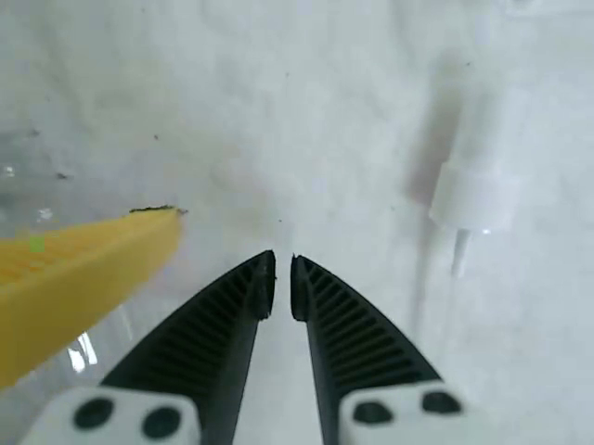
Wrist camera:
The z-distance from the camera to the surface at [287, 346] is 153mm.
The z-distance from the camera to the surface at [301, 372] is 156mm.
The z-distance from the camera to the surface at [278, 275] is 146mm.
